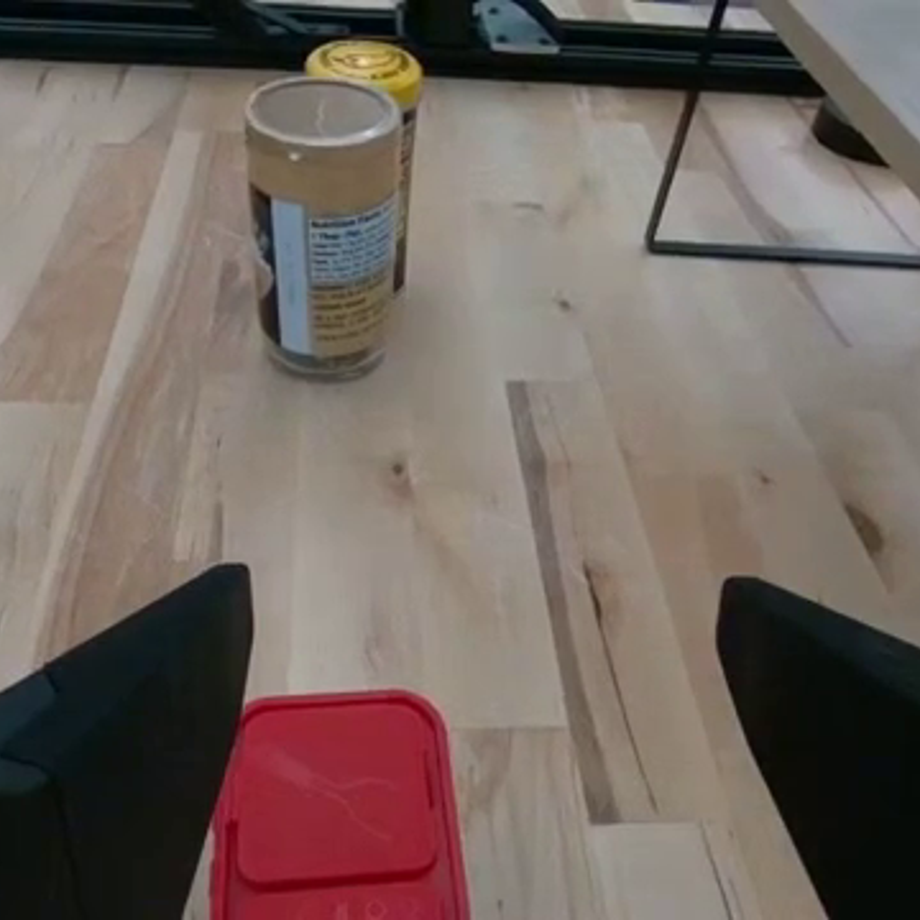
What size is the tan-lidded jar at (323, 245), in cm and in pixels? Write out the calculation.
Physical size: about 11.6 cm
Opposite edges: (323, 80), (323, 374)
Size in pixels = 374 - 80 = 294 px
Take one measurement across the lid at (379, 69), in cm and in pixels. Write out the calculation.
Physical size: about 4.6 cm
Opposite edges: (320, 48), (421, 85)
Size in pixels = sqrt((421 - 320)^2 + (85 - 48)^2) = 108 px
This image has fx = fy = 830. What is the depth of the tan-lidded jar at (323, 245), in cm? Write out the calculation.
Distance from the camera = focal length * physical size / size in pixels = 830 * 11.6 / 294 = 32.7 cm
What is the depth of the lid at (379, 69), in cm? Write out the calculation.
Distance from the camera = focal length * physical size / size in pixels = 830 * 4.6 / 108 = 35.4 cm
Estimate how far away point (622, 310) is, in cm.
42.0
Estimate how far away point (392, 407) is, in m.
0.36
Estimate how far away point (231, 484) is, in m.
0.33
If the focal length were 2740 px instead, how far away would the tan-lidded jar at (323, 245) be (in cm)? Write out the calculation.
Distance from the camera = focal length * physical size / size in pixels = 2740 * 11.6 / 294 = 108.1 cm
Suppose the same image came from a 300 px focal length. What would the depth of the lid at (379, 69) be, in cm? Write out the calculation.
Distance from the camera = focal length * physical size / size in pixels = 300 * 4.6 / 108 = 12.8 cm
